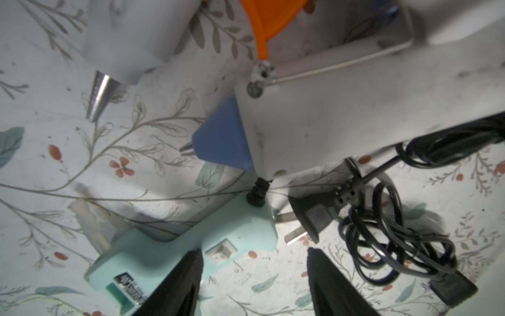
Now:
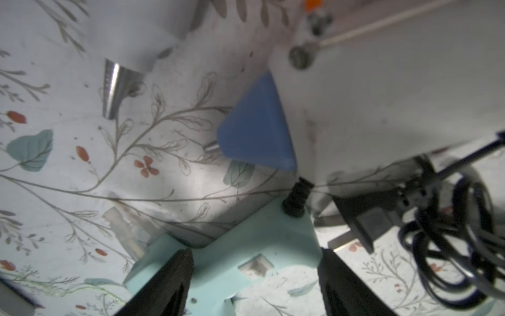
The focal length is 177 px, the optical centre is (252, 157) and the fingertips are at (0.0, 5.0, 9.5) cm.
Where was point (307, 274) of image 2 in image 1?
[269, 269]
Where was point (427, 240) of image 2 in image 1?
[356, 230]
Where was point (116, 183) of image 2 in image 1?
[88, 182]
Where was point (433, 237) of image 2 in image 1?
[359, 228]
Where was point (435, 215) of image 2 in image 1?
[361, 211]
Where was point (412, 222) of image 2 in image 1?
[347, 217]
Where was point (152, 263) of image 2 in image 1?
[119, 253]
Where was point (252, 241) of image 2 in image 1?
[218, 228]
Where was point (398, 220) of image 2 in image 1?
[336, 215]
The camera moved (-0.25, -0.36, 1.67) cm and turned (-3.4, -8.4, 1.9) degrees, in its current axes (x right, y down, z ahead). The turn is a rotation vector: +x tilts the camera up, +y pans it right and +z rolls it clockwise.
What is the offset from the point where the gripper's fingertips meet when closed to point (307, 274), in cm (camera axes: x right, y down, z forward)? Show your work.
Same point in image 1: (269, 269)
Lens distortion: small
Corrected for the turn = (269, 269) rotated by (3.4, 8.4, -1.9) degrees = (298, 256)
Parallax in y = 256 − 274 = -18 px
Pixels from centre = 256 − 157 = 99 px
Depth = (focal length × move down − pixels from centre × move ahead) ÷ parallax = (177 × (-0.36) − 99 × 1.67) ÷ (-18) = (-63.72 − 165.33) ÷ (-18) = -229.05 ÷ (-18) = 12.7 cm
Right of the camera ≈ 4.0 cm
Down from the camera ≈ 7.8 cm
From the fingertips = (right, down, depth) − fingertips = (4.0, 7.8, 12.7) − (0.0, 5.0, 9.5) = (4.0, 2.8, 3.2) cm
Between the fingers? no
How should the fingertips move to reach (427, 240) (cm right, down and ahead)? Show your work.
Same point in image 1: (356, 230)
Lens distortion: small
Corrected for the turn = (356, 230) rotated by (3.4, 8.4, -1.9) degrees = (394, 221)
Parallax in x = 394 − 427 = -33 px
Pixels from centre = 394 − 252 = 142 px
Depth = (focal length × move right − pixels from centre × move ahead) ÷ parallax = (177 × (-0.25) − 142 × 1.67) ÷ (-33) = (-44.25 − 237.14) ÷ (-33) = -281.39 ÷ (-33) = 8.5 cm
Right of the camera ≈ 8.4 cm
Down from the camera ≈ 3.7 cm
From the fingertips = (right, down, depth) − fingertips = (8.4, 3.7, 8.5) − (0.0, 5.0, 9.5) = (8.4, -1.3, -1.0) cm
Between the fingers? no
